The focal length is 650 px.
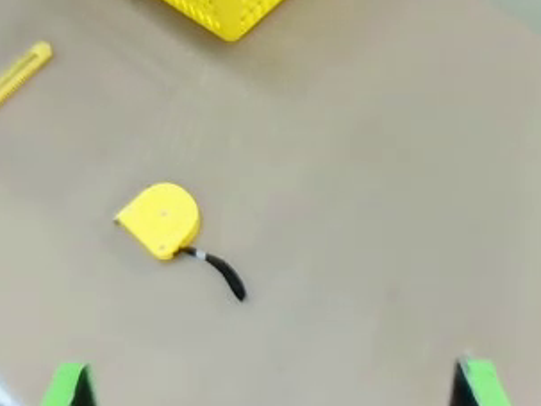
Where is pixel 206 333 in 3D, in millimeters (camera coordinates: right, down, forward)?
(-52, 106, 519)

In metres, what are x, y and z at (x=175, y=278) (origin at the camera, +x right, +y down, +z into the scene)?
(-0.079, 0.063, 0.539)

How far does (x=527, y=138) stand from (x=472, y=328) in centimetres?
19.2

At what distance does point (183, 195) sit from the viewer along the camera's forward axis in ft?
1.784

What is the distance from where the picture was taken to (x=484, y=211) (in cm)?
55.1

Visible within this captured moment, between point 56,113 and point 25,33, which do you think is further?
point 25,33

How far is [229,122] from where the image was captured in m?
0.595

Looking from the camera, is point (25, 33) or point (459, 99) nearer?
point (459, 99)

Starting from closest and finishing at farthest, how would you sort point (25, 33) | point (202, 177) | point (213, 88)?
point (202, 177) < point (213, 88) < point (25, 33)

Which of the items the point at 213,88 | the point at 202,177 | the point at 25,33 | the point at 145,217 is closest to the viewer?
the point at 145,217

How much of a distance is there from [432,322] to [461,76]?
0.807ft

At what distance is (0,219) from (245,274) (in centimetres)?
23.5

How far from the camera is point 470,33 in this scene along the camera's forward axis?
62.6 centimetres

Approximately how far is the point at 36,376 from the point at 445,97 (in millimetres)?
447

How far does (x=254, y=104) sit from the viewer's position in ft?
1.975

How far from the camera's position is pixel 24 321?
52.7 cm

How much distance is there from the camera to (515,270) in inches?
20.82

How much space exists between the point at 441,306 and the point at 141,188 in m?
0.280

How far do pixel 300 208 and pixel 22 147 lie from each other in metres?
0.275

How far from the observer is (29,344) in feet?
1.703

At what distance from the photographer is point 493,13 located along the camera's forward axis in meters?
0.636

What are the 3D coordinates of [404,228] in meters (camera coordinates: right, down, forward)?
(0.115, 0.022, 0.548)
